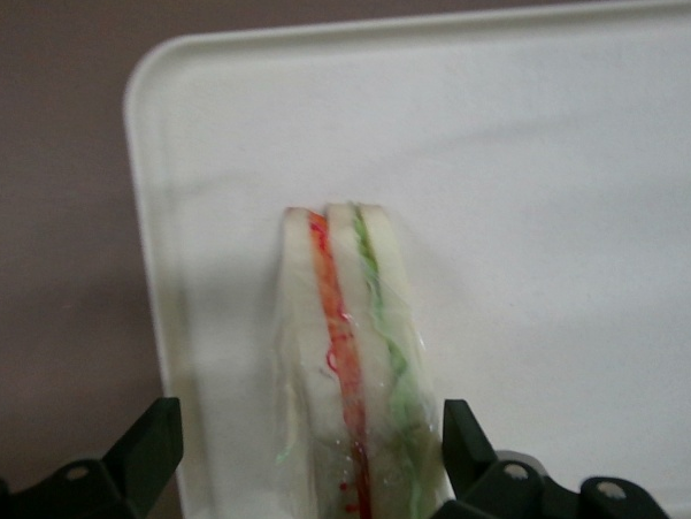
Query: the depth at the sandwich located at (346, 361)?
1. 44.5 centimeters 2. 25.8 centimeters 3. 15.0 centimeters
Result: 3
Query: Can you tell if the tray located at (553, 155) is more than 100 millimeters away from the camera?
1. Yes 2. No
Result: 1
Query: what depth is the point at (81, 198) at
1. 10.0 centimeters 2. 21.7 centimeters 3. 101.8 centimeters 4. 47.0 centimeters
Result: 2
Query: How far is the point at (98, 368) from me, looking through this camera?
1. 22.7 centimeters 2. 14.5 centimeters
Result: 1
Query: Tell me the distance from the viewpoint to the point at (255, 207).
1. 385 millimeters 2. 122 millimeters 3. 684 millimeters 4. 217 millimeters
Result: 4
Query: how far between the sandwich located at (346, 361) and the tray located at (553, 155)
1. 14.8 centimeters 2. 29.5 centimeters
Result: 1
